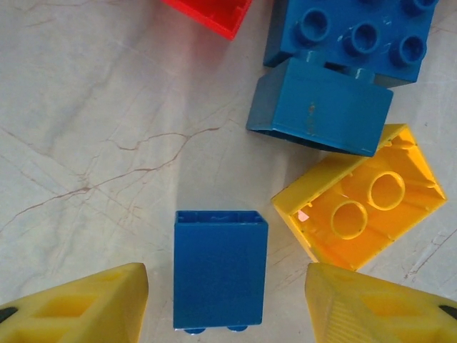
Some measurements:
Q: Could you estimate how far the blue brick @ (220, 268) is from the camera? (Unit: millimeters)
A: about 95 mm
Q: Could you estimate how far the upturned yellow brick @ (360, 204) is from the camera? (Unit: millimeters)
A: about 95 mm
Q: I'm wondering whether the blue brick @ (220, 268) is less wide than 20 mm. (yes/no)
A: no
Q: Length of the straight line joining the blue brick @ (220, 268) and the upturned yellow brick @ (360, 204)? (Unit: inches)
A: about 2.1 in
